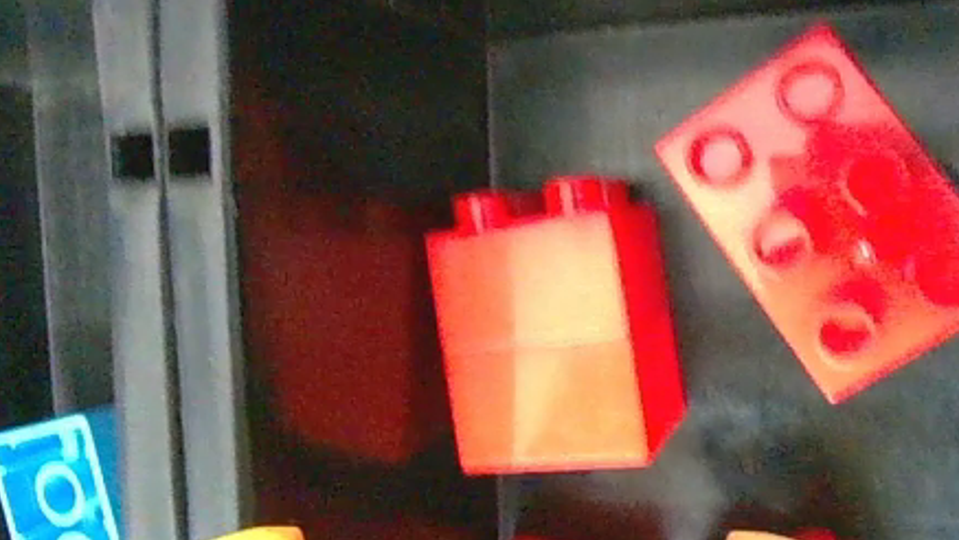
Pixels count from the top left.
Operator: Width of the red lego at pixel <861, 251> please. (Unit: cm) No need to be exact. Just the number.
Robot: 3
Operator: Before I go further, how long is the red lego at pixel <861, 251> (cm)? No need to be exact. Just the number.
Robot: 5
